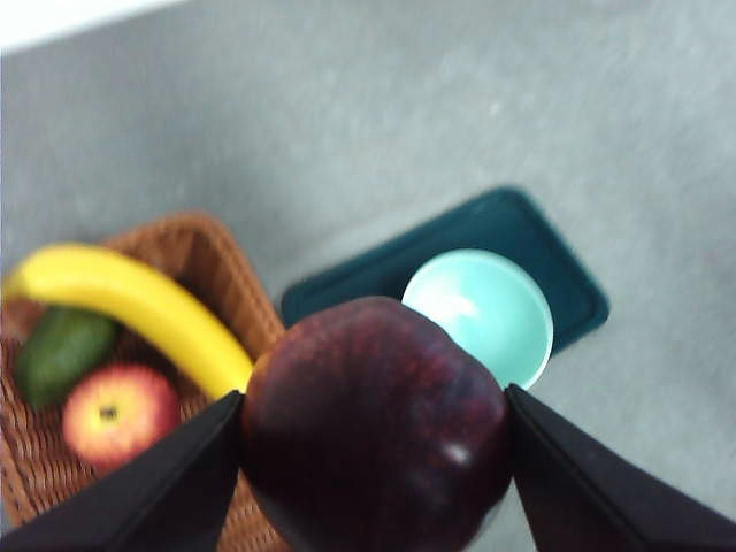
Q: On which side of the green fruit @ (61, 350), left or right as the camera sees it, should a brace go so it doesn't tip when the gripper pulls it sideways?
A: Right.
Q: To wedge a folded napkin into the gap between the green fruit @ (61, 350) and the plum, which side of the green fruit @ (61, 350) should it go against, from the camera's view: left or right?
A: Right.
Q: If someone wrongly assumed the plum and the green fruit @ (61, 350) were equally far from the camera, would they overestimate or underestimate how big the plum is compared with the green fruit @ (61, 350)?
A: Overestimate.
